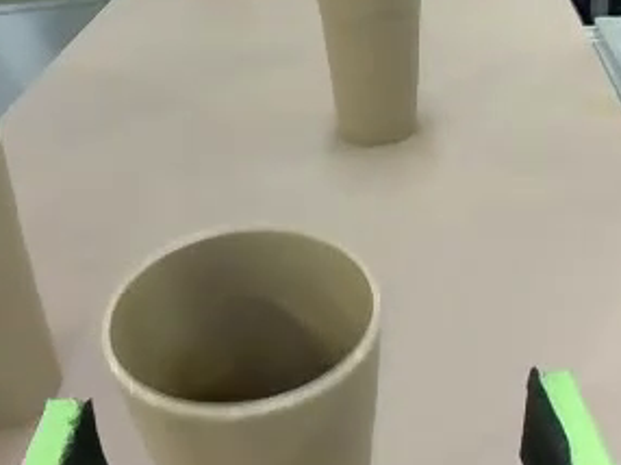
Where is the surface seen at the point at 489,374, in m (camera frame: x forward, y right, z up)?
(0.423, 0.099, -0.078)

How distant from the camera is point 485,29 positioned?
0.820 m

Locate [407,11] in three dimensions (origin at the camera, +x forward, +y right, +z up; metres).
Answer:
(0.570, 0.074, 0.163)

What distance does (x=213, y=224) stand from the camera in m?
0.566

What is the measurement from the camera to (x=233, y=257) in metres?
0.280

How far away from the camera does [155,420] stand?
8.58 inches

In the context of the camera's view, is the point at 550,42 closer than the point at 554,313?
No

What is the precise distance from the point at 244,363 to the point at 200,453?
8.3 cm

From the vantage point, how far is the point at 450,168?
1.958 feet

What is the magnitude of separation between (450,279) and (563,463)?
383mm

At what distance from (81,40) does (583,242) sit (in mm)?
650

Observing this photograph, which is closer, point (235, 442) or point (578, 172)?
point (235, 442)

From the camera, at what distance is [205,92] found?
74.8 centimetres

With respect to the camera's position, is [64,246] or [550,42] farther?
[550,42]

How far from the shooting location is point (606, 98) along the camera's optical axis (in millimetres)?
670

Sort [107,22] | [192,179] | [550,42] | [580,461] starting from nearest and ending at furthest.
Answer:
1. [580,461]
2. [192,179]
3. [550,42]
4. [107,22]

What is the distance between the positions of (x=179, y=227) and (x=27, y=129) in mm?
252

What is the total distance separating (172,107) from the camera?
2.397 feet

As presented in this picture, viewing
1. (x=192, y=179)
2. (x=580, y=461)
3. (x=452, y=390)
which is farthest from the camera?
(x=192, y=179)

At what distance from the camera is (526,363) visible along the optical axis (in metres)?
0.426

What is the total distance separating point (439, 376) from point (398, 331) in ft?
0.143

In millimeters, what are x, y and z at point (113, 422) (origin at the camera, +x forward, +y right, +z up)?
(417, -106, -106)

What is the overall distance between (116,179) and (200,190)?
0.256 ft
